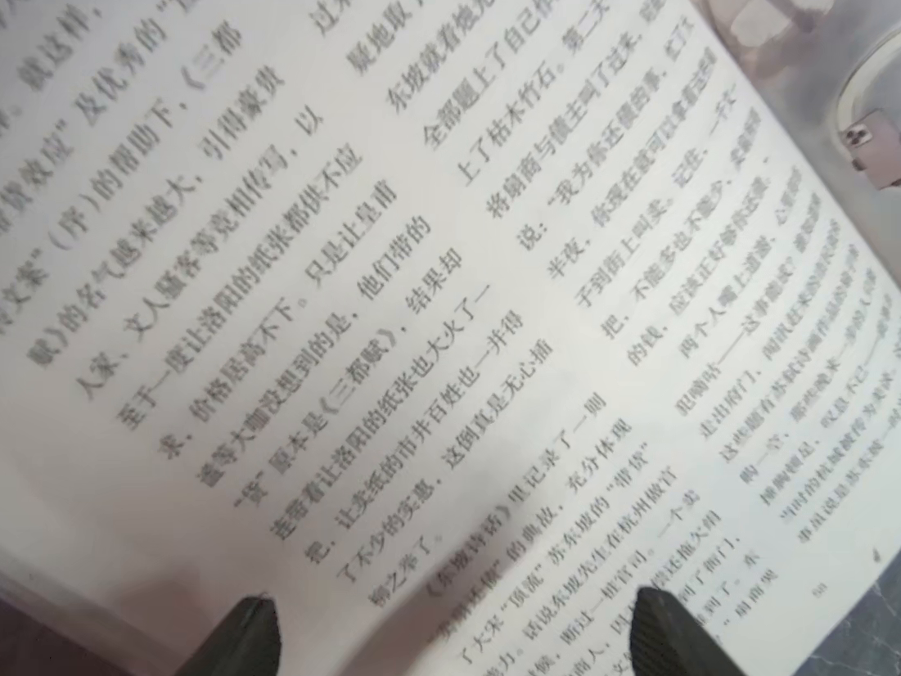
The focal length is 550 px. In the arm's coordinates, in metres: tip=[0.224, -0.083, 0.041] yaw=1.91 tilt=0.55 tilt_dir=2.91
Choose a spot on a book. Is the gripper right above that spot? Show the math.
Book: at (268, 227)
Spot straight below the gripper: (428, 568)
Error right in the picture ≈ -0.031 m
Error up in the picture ≈ 0.064 m
Picture right, in the arm's axes = (cos(yaw), sin(yaw)) = (cos(1.91), sin(1.91)) = (-0.333, 0.943)
Picture up, in the arm's axes = (-sin(yaw), cos(yaw)) = (-0.943, -0.333)
Move = error right * picture right + error up * picture up = -0.031 * (-0.333, 0.943) + 0.064 * (-0.943, -0.333) = (-0.050, -0.051) m
Goal = tip + move = (0.224, -0.083) + (-0.050, -0.051) = (0.174, -0.134) m
Distance to move = sqrt((-0.050)^2 + (-0.051)^2) = 0.071 m
Lined up (within 0.02 m)? 0.071 >= 0.02, so no
